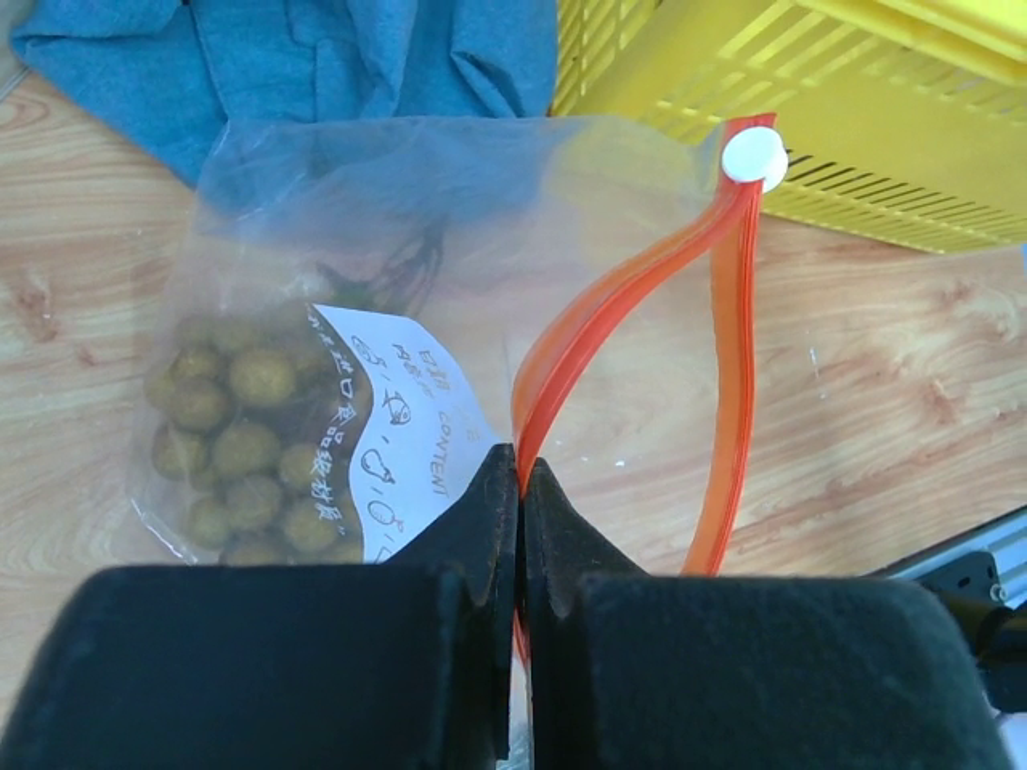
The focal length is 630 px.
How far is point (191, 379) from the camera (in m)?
0.323
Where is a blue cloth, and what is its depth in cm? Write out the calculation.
Location: (162, 68)
Opposite edges: (64, 93), (551, 93)
Size in pixels = 551 - 64 = 487 px
Real size ≈ 23.8 cm
Depth = focal length * real size / size in pixels = 630 * 23.8 / 487 = 30.8 cm
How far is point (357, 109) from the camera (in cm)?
31.9
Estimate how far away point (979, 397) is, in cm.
55.7
